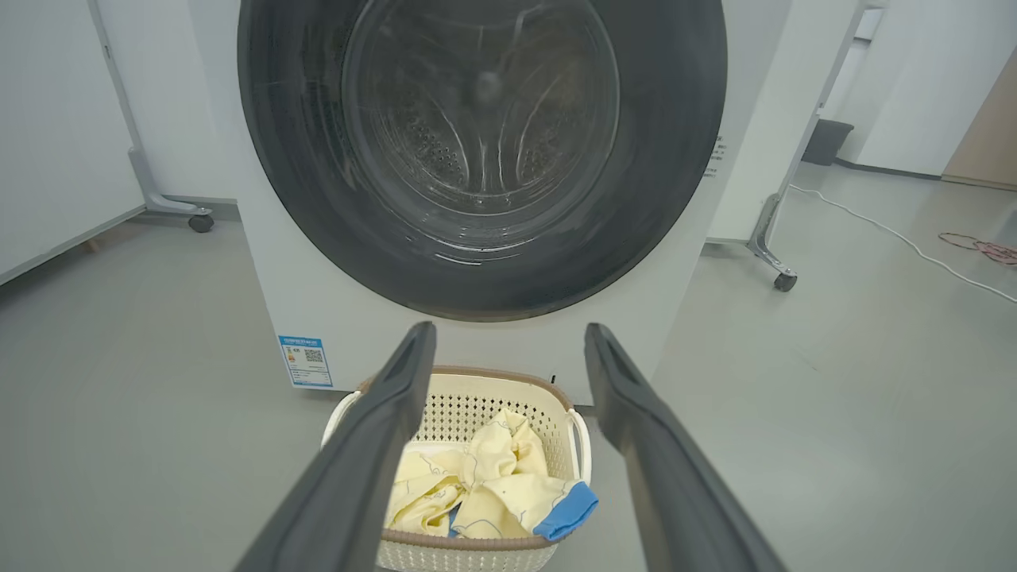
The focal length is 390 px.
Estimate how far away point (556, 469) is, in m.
0.483
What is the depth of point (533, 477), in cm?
43.6
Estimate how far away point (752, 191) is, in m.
1.176
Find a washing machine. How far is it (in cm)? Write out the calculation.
Position in the image: (478, 144)
Endpoints: (237, 201), (717, 201)
Size in the image = 717 − 237 = 480 px
True size ≈ 57.7 cm
Depth = focal length × true size / size in the image = 390 × 57.7 / 480 = 46.9 cm
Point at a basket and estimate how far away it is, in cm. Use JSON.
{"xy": [471, 394], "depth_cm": 56.9}
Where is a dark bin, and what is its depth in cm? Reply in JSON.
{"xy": [831, 132], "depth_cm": 276.1}
